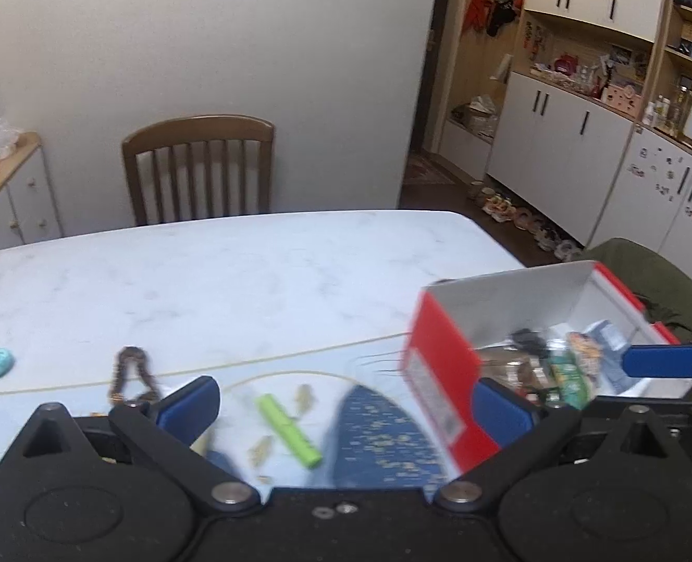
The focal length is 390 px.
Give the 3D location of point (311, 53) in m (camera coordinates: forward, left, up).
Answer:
(1.064, 0.109, 0.711)

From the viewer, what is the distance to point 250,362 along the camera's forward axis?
0.388 metres

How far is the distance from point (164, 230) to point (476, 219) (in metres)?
2.173

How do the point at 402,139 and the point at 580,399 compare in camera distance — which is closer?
the point at 580,399

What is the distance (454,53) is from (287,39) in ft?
7.017

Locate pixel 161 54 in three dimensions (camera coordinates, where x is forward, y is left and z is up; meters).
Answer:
(0.894, 0.534, 0.659)

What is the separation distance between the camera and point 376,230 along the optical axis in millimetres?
624

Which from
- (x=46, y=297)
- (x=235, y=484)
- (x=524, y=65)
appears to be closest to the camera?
(x=235, y=484)

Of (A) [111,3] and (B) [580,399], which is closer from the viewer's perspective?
(B) [580,399]

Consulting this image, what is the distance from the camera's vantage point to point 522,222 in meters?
2.335

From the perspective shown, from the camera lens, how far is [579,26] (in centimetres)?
165.4

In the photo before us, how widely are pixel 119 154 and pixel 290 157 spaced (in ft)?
1.880

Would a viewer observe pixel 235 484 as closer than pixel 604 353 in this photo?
Yes

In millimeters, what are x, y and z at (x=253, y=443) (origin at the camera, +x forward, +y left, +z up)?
(315, 82, -143)

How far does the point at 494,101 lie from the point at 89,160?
2.630 meters

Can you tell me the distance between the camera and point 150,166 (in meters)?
1.009

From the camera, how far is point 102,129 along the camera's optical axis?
0.949m

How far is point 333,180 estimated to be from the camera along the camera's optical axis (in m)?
1.383

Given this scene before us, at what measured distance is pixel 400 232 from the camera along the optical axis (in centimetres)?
62.8

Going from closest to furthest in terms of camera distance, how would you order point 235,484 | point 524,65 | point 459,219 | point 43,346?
point 235,484
point 43,346
point 459,219
point 524,65

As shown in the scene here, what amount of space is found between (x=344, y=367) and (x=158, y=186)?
0.920m

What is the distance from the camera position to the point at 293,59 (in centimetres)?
105.8

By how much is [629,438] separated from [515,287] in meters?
0.344
